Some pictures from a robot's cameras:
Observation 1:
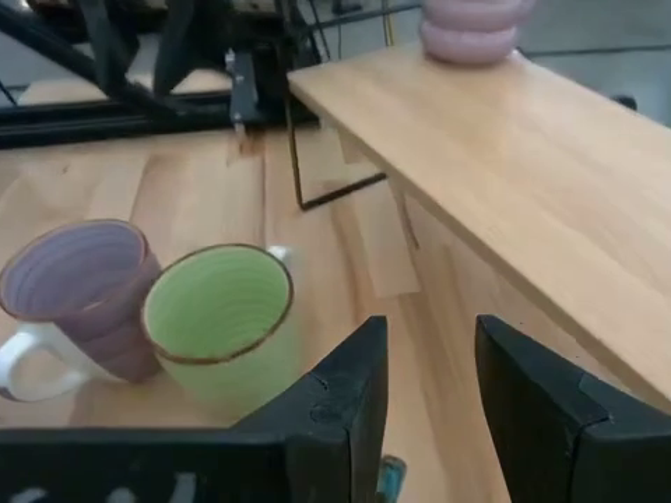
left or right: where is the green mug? Left.
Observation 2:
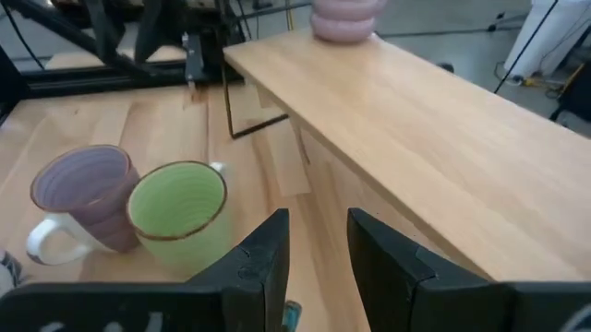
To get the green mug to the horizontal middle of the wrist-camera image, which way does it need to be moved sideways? Right.
